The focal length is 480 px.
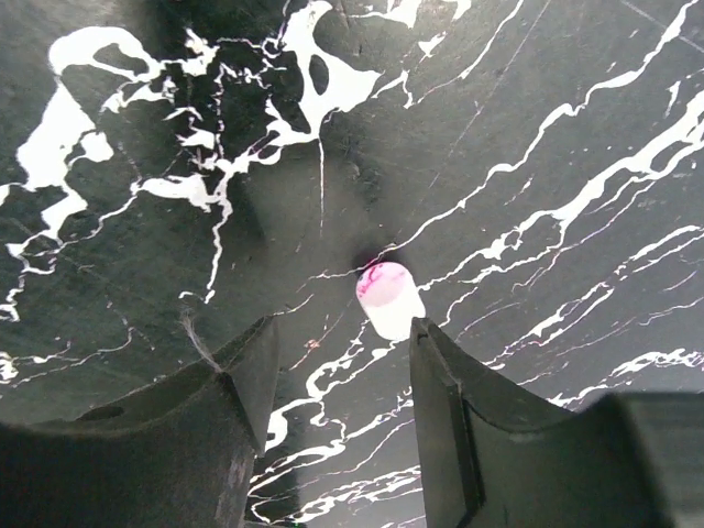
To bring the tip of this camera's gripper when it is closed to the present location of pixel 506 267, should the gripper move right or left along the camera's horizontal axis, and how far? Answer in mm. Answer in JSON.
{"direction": "right", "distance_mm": 64}

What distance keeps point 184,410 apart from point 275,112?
80 mm

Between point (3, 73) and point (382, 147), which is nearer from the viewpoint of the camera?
point (3, 73)

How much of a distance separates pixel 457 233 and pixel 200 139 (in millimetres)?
90

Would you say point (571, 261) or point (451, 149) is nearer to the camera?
point (451, 149)

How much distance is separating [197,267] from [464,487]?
115mm

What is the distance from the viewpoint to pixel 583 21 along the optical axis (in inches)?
4.79

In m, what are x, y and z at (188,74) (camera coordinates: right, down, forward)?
(-0.039, -0.045, 0.114)

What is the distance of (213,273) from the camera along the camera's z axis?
16.0 centimetres

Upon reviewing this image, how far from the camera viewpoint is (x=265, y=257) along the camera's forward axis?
0.524 feet

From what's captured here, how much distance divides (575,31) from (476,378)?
9.6 cm

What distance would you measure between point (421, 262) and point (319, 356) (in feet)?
0.210

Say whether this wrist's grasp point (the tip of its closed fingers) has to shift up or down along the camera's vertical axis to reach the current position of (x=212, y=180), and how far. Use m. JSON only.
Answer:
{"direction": "up", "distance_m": 0.043}

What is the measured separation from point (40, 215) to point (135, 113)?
0.043 metres

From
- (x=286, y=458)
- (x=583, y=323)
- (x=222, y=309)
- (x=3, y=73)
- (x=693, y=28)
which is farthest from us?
(x=286, y=458)

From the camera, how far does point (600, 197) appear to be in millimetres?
168

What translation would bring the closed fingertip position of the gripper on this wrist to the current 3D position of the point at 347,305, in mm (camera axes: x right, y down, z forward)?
(1, -3, 35)

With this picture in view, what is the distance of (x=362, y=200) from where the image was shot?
0.150 meters

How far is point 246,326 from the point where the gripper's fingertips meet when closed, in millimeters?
49

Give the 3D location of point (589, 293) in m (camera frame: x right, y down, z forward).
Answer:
(0.106, 0.013, 0.208)

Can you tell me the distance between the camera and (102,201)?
134 millimetres

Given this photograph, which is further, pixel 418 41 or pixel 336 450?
pixel 336 450

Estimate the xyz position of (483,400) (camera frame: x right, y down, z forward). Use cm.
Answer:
(2.2, 2.3, 7.9)

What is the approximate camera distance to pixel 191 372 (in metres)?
0.098

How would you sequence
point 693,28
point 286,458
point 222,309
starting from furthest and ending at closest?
point 286,458, point 222,309, point 693,28

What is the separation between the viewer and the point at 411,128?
135 millimetres

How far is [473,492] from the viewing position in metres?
0.066
